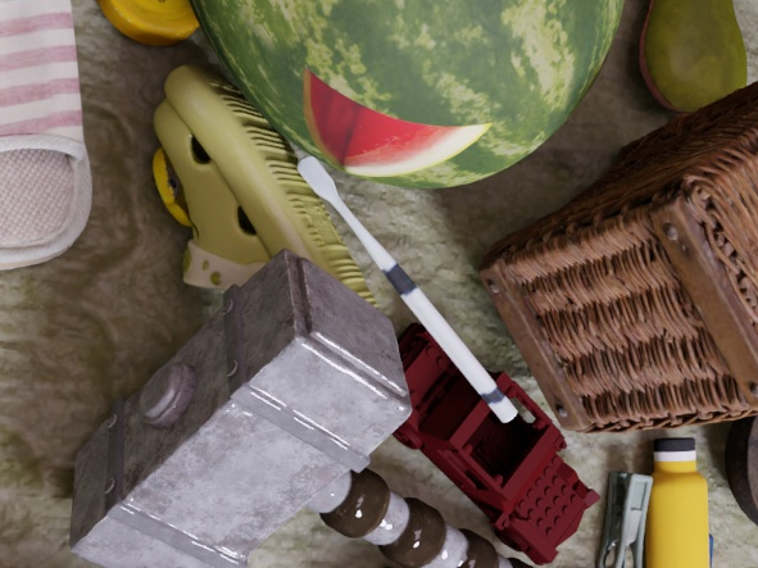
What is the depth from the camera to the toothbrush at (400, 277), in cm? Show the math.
Edge pixels: (297, 153), (512, 421)
True size across the view ≈ 19.3 cm
Size in the image = √((512 - 297)² + (421 - 153)²) = 344 px
Focal length ≈ 1180 px
Depth = focal length × true size / size in the image = 1180 × 19.3 / 344 = 66.2 cm
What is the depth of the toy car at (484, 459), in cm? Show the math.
Edge pixels: (398, 338), (582, 519)
True size across the view ≈ 15.9 cm
Size in the image = √((582 - 398)² + (519 - 338)²) = 258 px
Depth = focal length × true size / size in the image = 1180 × 15.9 / 258 = 72.7 cm
